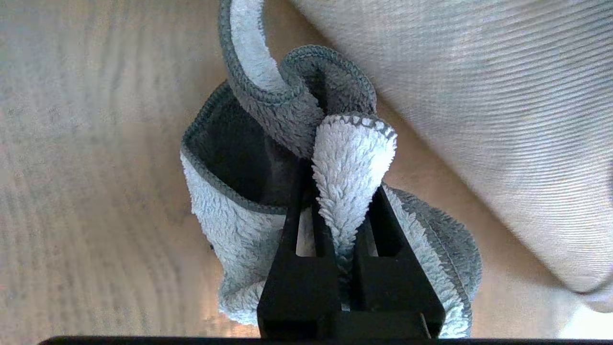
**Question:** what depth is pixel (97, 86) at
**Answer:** The depth is 17.4 centimetres.

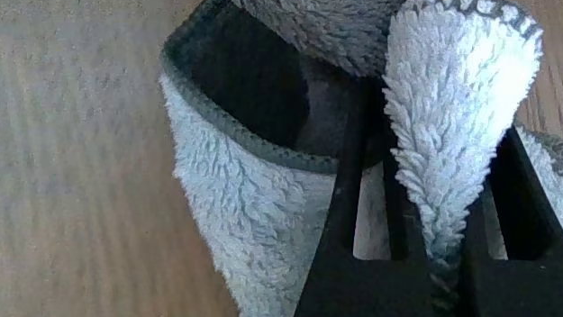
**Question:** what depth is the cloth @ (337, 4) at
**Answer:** The depth is 12.3 centimetres.

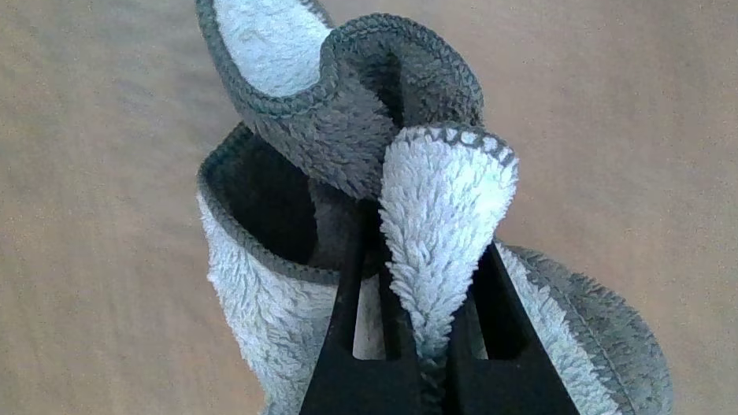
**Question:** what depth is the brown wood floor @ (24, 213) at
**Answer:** The depth is 19.4 centimetres.

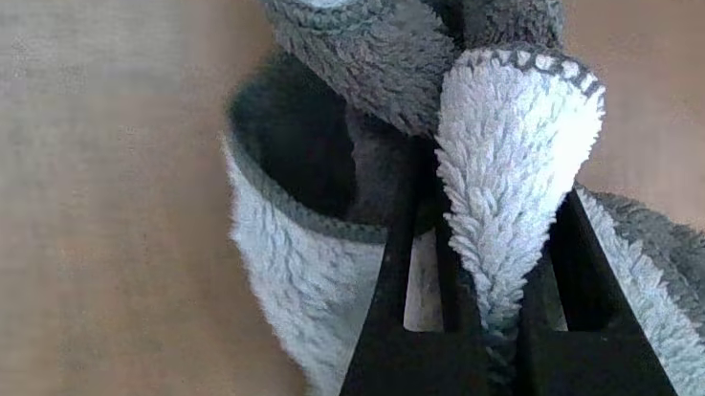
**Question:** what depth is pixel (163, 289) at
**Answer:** The depth is 17.0 centimetres.

